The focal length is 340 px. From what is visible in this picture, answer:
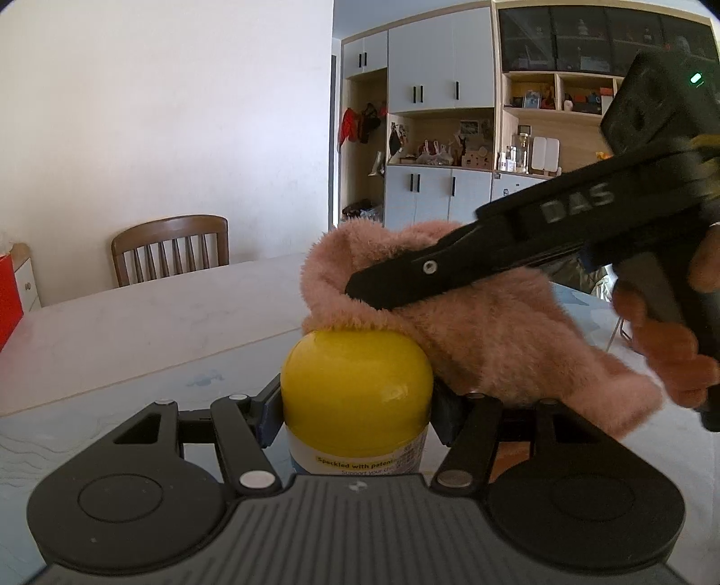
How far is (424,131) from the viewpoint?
258.4 centimetres

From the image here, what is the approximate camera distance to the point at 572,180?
7.3 cm

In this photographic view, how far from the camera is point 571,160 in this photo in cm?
178.1

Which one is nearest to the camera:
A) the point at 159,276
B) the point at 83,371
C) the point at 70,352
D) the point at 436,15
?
the point at 83,371

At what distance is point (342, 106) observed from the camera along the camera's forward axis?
9.544 feet

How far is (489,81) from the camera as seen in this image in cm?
179.9

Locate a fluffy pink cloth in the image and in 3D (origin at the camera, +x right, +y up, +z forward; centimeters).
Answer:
[486,315], at (4.4, -0.5, 11.0)

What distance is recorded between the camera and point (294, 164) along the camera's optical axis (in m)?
1.324

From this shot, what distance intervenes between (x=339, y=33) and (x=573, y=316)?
341.6 centimetres

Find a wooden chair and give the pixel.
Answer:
(173, 250)

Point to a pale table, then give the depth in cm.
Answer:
[135,324], 36.0 cm

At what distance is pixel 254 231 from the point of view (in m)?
1.303

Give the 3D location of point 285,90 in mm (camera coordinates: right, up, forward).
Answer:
(-293, 860, 1166)

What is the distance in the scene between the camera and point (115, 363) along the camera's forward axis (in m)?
0.279

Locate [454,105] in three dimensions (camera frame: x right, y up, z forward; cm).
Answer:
(70.0, 139.5, 206.1)

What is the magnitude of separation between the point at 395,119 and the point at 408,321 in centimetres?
288.7

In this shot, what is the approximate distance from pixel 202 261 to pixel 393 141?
209.4cm

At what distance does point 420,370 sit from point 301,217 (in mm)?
1405

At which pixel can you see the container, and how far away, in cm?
(356, 405), 9.6 cm

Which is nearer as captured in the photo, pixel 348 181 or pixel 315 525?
pixel 315 525

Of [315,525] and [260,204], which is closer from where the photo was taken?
[315,525]
